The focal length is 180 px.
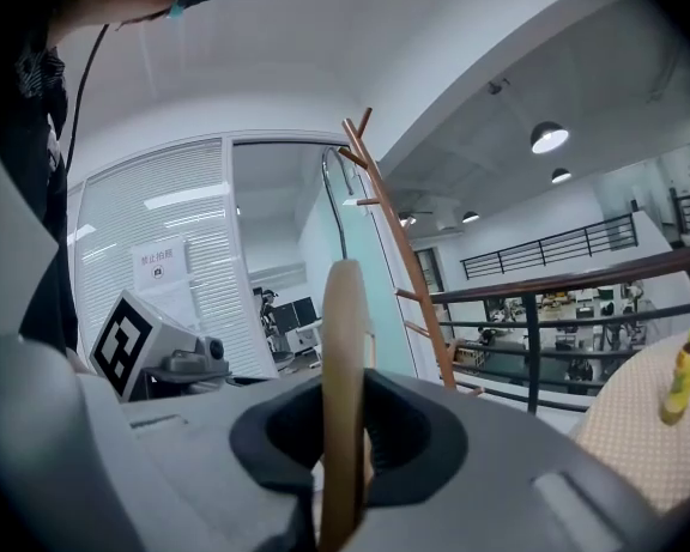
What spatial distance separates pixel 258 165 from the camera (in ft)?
8.173

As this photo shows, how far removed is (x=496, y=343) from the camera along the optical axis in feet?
15.833

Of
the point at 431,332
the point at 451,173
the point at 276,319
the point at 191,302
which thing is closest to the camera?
the point at 431,332

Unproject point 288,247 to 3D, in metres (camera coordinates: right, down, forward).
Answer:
(-1.295, -0.654, 4.004)

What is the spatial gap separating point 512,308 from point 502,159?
5.025 meters

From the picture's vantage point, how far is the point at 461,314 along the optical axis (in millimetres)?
5417

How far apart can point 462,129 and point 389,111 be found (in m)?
3.068

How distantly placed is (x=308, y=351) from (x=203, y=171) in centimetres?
386.2

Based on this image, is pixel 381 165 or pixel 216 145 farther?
pixel 381 165

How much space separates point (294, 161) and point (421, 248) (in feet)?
15.169

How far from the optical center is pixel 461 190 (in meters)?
4.732

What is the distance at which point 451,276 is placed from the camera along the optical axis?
19.503ft

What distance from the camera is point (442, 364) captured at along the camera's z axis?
0.415 metres

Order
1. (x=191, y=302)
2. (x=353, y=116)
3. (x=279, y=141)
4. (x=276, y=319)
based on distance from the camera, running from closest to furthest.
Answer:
(x=191, y=302), (x=279, y=141), (x=353, y=116), (x=276, y=319)

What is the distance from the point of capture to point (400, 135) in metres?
1.103

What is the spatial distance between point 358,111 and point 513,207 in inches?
228.12

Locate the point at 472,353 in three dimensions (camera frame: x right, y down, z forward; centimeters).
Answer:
(408.7, 251.6, 475.4)

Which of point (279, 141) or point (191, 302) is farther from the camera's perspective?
point (279, 141)

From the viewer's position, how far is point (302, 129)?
1.151m

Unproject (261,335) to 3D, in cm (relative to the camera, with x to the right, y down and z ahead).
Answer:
(-43.5, 30.9, 87.2)

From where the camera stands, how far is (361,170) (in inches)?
52.05

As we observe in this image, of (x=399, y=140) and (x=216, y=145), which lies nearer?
(x=216, y=145)

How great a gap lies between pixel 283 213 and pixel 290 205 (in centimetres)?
34.6
